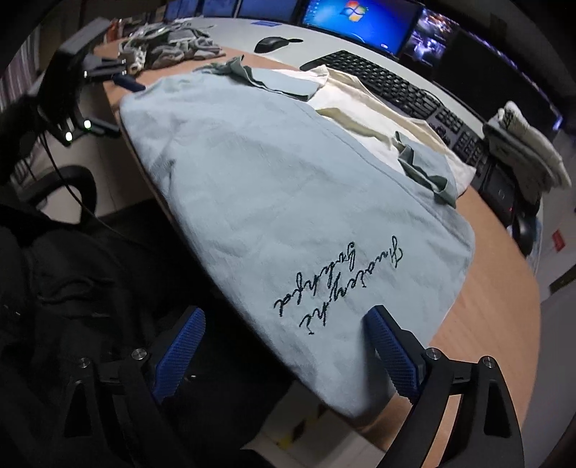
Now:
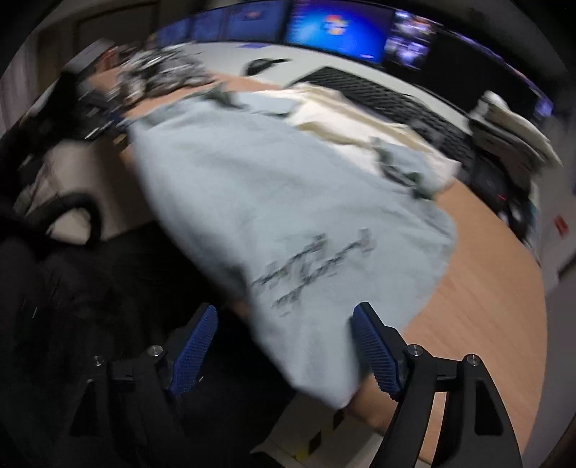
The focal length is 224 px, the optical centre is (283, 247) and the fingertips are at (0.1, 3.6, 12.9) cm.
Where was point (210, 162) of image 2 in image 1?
[225, 144]
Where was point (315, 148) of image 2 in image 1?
[341, 138]
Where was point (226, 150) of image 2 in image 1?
[244, 131]
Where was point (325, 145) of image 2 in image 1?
[350, 135]
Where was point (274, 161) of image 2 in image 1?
[298, 148]
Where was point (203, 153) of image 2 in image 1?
[218, 133]
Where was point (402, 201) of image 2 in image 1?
[428, 206]
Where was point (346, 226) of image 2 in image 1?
[374, 230]
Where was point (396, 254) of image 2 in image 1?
[422, 265]
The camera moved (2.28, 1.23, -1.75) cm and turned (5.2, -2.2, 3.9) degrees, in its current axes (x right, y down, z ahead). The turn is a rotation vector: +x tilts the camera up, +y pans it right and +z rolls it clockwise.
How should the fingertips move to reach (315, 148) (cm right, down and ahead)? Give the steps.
In image 1: (341, 138)
Lens distortion: too large to triangulate
Depth ≈ 22.3 cm
Right of the camera ≈ 3.4 cm
Down from the camera ≈ -10.7 cm
Offset = (right, down, depth) − fingertips = (3.4, -10.7, 22.3) − (0.1, 3.6, 12.9) = (3.3, -14.3, 9.4) cm
Between the fingers? no
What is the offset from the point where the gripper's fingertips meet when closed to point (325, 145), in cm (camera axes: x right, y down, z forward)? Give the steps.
In image 1: (350, 135)
Lens distortion: too large to triangulate
Depth ≈ 23.0 cm
Right of the camera ≈ 4.8 cm
Down from the camera ≈ -11.5 cm
Offset = (right, down, depth) − fingertips = (4.8, -11.5, 23.0) − (0.1, 3.6, 12.9) = (4.7, -15.1, 10.1) cm
Between the fingers? no
